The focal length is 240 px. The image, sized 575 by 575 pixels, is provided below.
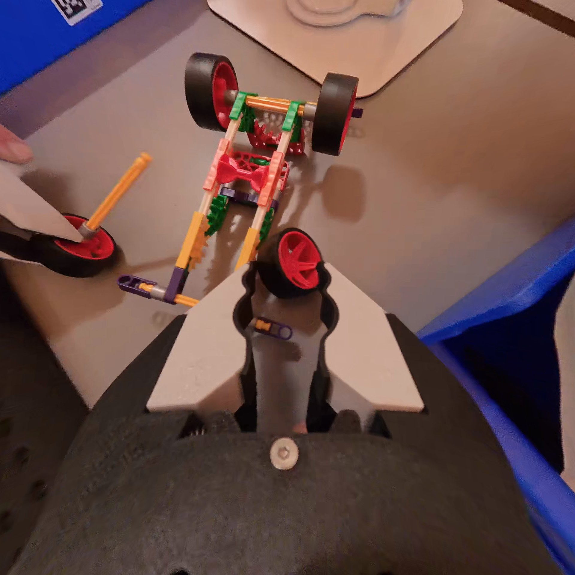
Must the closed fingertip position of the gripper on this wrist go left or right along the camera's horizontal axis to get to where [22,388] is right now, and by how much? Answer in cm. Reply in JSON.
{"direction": "left", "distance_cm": 17.0}

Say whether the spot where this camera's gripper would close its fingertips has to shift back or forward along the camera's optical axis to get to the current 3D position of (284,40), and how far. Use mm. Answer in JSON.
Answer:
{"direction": "forward", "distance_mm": 83}

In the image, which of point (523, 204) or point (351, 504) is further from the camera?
point (523, 204)

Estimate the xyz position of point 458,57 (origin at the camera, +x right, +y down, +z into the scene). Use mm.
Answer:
(156, -210, 221)

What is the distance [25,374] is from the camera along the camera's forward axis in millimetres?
158

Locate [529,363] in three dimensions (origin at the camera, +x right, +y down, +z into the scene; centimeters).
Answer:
(14.0, 4.4, 13.9)

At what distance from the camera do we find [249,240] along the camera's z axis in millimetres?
153

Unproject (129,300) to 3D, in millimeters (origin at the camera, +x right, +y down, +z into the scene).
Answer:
(-120, 10, 183)

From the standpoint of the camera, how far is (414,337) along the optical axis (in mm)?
83

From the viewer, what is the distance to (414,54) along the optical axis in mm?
221

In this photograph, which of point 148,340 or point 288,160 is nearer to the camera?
point 148,340

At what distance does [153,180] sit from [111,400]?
203mm

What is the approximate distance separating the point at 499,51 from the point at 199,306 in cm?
34.1

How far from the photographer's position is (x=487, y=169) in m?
0.19

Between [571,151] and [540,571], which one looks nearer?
[540,571]

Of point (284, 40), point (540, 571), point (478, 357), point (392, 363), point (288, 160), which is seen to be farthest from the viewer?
point (284, 40)

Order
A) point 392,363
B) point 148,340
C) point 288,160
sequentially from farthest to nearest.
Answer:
point 288,160
point 148,340
point 392,363

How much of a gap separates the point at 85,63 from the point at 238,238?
0.864 ft

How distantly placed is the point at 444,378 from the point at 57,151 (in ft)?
1.10

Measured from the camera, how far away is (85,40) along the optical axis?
0.839ft

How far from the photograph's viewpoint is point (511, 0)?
234mm

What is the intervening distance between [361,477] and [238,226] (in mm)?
178

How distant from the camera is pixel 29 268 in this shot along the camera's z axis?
0.20 meters

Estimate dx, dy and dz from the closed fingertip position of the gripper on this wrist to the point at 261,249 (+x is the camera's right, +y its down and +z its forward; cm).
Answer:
(-1.7, -1.0, 0.4)

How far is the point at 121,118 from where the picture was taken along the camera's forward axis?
229 millimetres

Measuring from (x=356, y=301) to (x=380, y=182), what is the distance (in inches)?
5.48

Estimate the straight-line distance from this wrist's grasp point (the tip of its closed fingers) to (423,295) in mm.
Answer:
99
